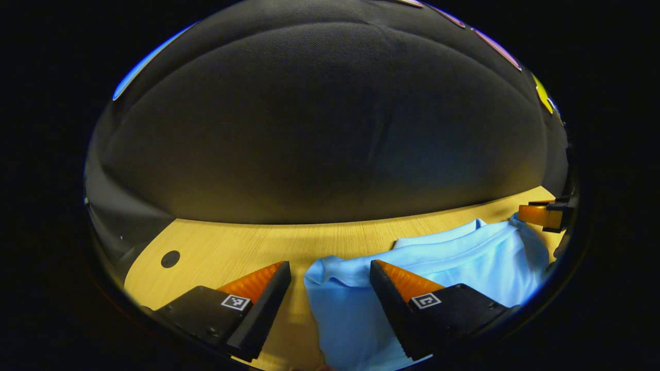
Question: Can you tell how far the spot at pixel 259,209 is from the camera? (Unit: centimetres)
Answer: The depth is 19.8 centimetres.

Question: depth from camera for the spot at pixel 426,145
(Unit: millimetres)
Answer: I'd estimate 128 millimetres.

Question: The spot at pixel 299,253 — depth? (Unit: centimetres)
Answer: I'd estimate 18.1 centimetres.

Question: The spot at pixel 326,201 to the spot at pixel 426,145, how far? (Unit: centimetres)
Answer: approx 12.4 centimetres

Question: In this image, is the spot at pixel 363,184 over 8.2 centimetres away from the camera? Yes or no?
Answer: Yes

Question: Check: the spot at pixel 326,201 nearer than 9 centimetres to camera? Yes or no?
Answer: No

